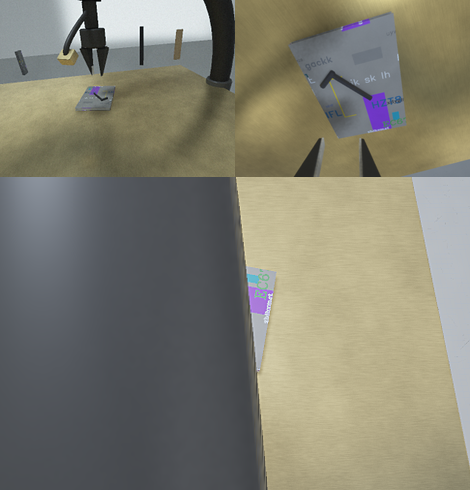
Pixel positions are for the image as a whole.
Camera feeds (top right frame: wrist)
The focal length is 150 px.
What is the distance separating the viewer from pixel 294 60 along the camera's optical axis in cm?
19.0

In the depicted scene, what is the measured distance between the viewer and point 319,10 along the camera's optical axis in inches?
6.25

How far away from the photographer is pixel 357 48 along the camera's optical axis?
0.564 feet

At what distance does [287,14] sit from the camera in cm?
16.0

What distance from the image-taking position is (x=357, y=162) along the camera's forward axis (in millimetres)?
327

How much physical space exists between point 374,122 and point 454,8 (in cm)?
17.6

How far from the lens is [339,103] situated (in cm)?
21.8

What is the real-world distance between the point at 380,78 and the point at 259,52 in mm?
152

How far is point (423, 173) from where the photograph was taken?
1641 mm

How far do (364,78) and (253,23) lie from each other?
0.459ft

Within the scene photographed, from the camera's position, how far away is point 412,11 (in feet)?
0.524

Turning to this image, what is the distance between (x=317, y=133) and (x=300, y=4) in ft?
0.660

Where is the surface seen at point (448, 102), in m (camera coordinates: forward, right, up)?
(0.232, 0.147, -0.021)

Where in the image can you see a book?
(361,67)

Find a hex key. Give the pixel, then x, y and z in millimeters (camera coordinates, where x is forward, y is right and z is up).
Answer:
(345,83), at (190, -9, 7)

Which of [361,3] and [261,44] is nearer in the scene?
[361,3]

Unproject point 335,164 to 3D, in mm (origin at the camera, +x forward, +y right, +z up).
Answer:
(329, -36, -165)
